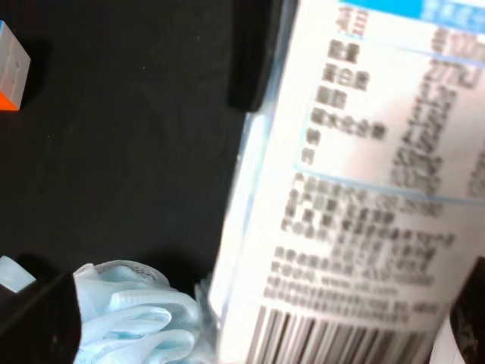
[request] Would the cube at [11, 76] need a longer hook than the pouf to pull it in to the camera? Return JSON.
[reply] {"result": "yes"}
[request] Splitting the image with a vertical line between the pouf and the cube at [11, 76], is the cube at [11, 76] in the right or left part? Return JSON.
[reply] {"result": "left"}
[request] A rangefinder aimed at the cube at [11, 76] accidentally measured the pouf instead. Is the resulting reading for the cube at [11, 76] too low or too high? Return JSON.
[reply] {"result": "too low"}
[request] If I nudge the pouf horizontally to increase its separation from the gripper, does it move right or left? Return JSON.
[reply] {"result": "left"}
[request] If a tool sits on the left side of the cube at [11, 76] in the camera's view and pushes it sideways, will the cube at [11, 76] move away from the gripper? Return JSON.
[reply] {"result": "no"}
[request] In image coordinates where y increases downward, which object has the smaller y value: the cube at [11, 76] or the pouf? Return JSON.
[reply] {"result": "the cube"}
